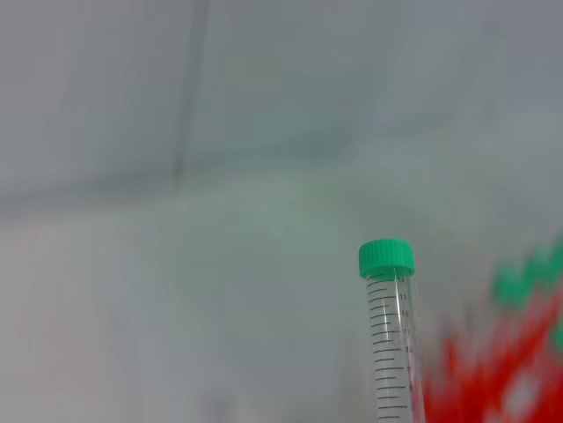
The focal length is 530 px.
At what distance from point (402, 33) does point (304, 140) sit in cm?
14.1

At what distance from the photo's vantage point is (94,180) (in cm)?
43.1

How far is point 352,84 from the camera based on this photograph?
0.54 m

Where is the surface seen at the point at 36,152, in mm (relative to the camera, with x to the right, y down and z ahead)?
(-168, -43, 380)

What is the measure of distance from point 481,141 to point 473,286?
1.031 feet

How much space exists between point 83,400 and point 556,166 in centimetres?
69.0

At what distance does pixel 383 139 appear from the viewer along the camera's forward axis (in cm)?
64.3

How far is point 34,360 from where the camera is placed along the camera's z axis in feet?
1.05

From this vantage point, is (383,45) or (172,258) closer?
(172,258)

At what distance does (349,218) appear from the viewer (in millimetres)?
516

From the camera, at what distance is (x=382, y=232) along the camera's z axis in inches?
20.27

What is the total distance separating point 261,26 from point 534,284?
270mm

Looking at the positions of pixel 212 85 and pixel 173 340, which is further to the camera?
pixel 212 85

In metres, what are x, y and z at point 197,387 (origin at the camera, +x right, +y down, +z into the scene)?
(-0.048, 0.108, 0.336)

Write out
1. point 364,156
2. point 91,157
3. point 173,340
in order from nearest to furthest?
point 173,340
point 91,157
point 364,156

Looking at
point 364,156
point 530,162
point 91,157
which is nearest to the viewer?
point 91,157

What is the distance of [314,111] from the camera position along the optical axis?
0.53m

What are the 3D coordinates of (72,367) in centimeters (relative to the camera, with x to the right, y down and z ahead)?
(-12.1, 9.2, 32.3)

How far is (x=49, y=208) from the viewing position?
413mm

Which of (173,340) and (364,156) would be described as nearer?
(173,340)

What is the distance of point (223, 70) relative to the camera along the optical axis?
0.43 metres

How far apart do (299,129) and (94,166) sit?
0.21 metres

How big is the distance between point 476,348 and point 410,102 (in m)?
0.36
